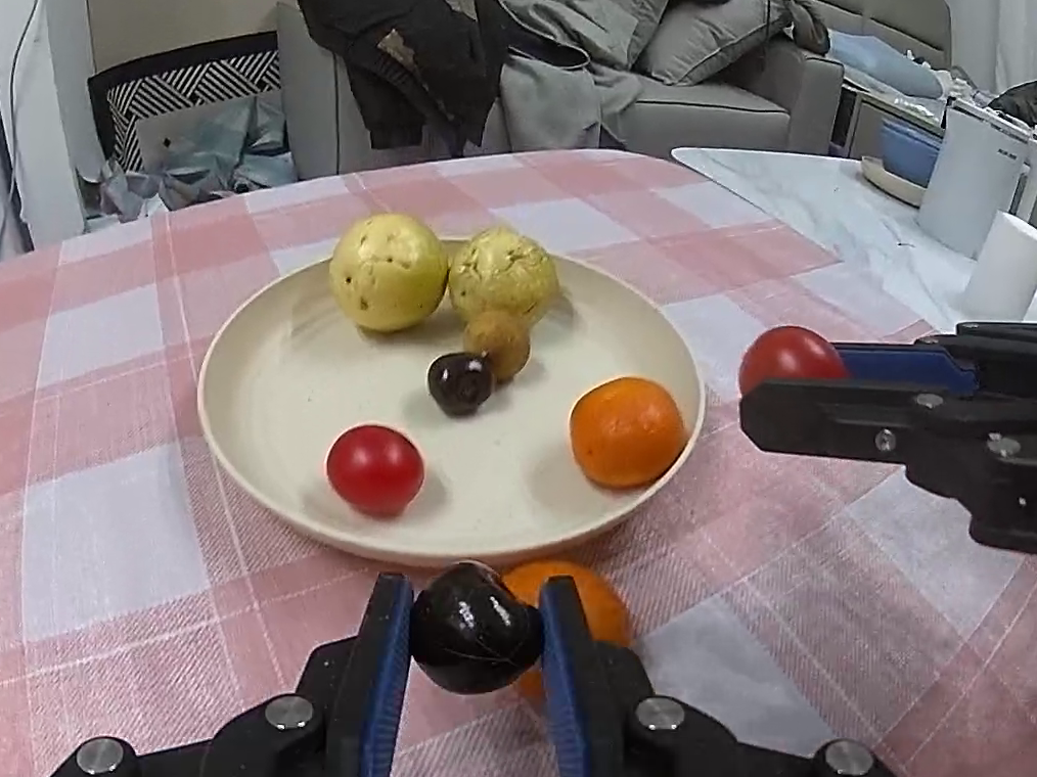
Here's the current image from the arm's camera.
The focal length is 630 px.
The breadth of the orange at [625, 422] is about 0.04 m.
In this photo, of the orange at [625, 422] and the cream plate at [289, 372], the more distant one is the cream plate.
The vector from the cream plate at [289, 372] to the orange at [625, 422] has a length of 0.14 m.
